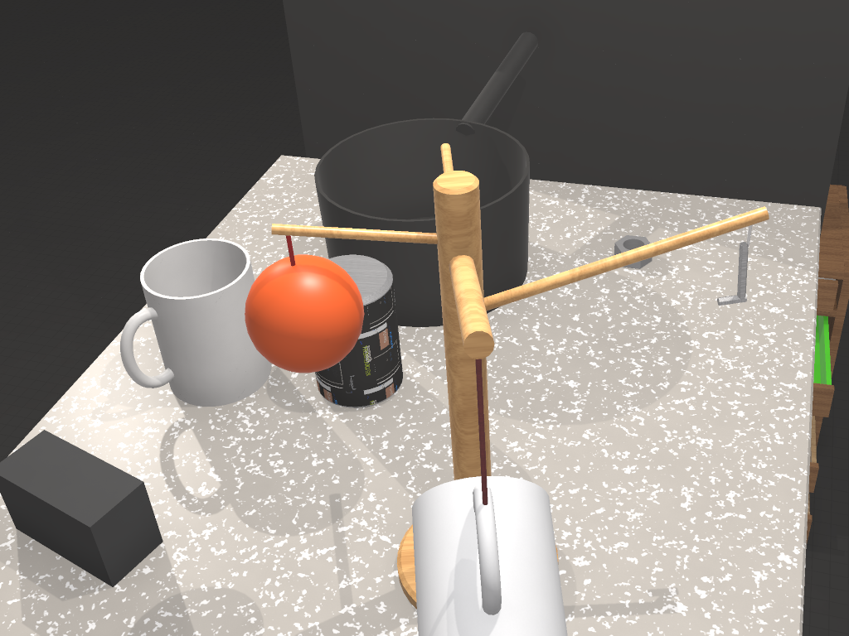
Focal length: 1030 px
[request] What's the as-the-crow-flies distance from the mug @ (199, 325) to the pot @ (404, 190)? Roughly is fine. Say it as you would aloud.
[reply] three hundred twenty-eight millimetres
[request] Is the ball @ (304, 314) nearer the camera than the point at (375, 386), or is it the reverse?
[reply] the ball @ (304, 314)
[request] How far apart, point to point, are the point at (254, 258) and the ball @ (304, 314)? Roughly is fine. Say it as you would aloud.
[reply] five hundred twenty-seven millimetres
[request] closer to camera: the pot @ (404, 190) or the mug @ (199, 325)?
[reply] the mug
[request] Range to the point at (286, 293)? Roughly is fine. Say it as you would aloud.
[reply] five hundred forty-eight millimetres
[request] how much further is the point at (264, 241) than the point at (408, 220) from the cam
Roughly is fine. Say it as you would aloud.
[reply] two hundred ten millimetres
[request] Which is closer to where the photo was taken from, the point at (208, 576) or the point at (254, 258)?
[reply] the point at (208, 576)
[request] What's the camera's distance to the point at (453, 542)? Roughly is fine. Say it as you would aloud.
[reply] five hundred fifty-six millimetres
